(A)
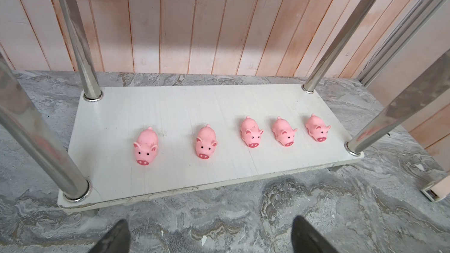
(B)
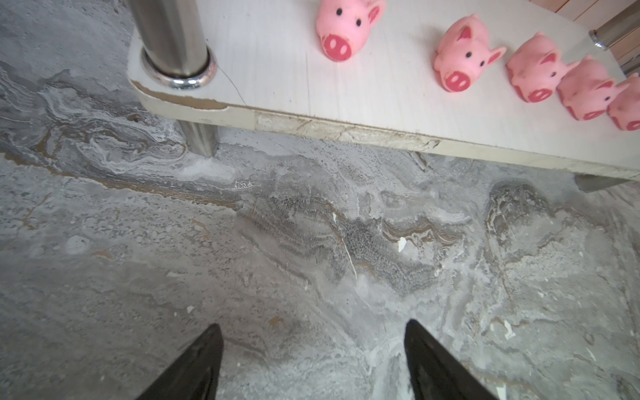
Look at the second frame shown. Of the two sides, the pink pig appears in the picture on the right.
